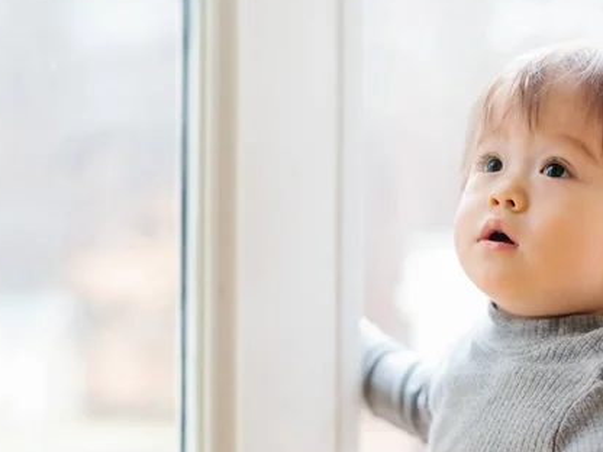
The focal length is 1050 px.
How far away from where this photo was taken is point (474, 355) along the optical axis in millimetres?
809

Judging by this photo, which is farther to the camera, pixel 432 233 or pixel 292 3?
pixel 432 233

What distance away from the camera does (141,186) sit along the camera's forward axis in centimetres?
77

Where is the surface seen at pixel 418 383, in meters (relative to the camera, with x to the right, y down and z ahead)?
(0.10, 0.13, 0.87)

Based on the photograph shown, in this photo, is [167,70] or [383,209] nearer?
[167,70]

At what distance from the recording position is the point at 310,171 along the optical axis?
81 cm

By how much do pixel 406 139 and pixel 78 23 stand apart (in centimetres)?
40

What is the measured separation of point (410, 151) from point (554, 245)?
0.33 meters

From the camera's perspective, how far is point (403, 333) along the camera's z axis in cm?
103

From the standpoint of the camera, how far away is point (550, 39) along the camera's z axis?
1111 mm

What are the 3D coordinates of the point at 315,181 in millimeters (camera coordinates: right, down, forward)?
(11, -34, 817)

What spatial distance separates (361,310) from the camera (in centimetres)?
88

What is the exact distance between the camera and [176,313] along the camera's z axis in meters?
0.79

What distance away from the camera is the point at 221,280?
0.76 m

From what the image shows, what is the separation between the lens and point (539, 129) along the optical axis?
0.75 m

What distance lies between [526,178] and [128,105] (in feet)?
0.96

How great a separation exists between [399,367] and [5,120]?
382mm

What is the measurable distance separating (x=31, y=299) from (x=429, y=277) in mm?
463

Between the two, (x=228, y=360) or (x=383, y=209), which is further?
(x=383, y=209)

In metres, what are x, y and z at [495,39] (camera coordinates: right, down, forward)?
(0.20, -0.19, 1.09)

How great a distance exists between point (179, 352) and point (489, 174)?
269 mm
